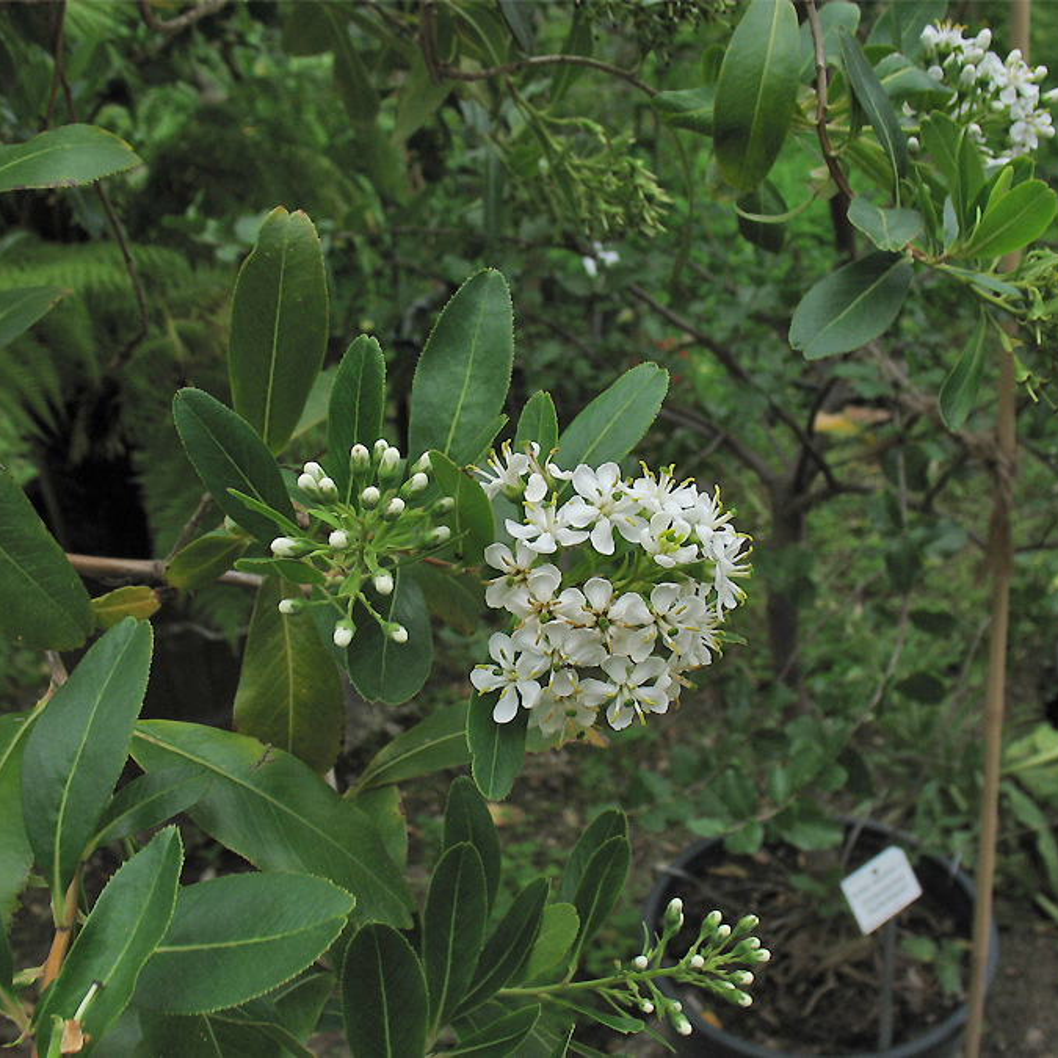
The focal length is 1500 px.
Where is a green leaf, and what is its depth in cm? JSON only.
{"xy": [82, 750], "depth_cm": 38.4}
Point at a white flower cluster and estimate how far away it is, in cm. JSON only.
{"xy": [602, 591], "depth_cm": 38.1}
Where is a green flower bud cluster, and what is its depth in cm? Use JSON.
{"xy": [361, 533], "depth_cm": 39.6}
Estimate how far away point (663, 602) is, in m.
0.38
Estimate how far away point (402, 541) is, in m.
0.40
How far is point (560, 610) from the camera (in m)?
0.38
